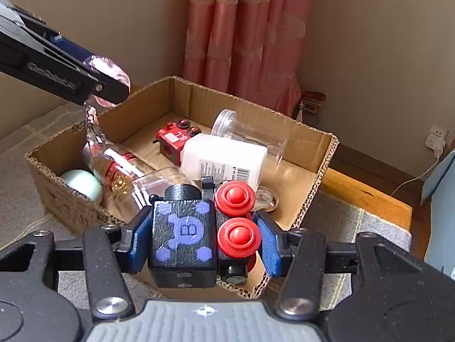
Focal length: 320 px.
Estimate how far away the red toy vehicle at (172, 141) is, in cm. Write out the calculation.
Actual size ≈ 5.6 cm
Edge pixels: (164, 156), (186, 119)
Apparent size = √((186 − 164)² + (156 − 119)²) = 43 px
Distance = focal length × actual size / apparent size = 320 × 5.6 / 43 = 41.7 cm
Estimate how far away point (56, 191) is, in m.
0.270
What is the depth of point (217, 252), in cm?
11.5
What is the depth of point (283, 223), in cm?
32.3
